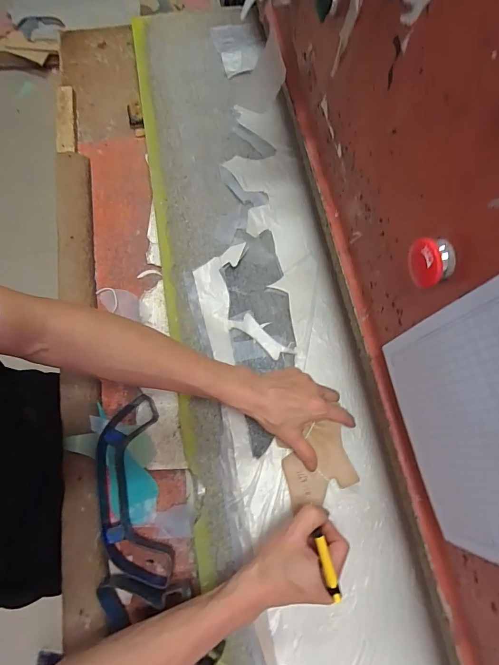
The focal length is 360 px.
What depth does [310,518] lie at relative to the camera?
0.408 metres

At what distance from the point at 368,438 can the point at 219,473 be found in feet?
0.689

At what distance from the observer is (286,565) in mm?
384

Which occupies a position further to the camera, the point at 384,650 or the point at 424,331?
the point at 384,650

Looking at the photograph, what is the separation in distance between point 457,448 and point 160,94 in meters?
0.769

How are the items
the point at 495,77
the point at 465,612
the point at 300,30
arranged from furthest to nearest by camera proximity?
the point at 300,30 → the point at 465,612 → the point at 495,77

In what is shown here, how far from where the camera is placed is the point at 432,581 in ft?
1.230

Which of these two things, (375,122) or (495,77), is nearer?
(495,77)

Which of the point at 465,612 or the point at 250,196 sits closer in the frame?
the point at 465,612

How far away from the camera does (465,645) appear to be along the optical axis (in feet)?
1.129

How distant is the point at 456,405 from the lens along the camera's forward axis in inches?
11.13

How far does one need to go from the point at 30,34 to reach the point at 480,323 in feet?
8.356

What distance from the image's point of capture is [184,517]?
484 millimetres

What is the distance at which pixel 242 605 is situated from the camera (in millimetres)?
376

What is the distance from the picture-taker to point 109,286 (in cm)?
58.5

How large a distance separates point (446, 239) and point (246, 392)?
264 mm

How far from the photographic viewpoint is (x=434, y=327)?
0.294m

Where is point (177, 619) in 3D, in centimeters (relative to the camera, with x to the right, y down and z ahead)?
(-7.4, 29.4, 36.9)

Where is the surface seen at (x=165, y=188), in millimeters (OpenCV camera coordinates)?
(-145, -249, 625)

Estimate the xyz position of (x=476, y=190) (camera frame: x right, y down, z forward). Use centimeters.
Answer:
(15.5, -9.7, 24.6)

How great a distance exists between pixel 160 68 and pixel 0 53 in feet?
5.967

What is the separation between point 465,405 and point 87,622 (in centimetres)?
49.3

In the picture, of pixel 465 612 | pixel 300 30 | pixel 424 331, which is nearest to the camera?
pixel 424 331
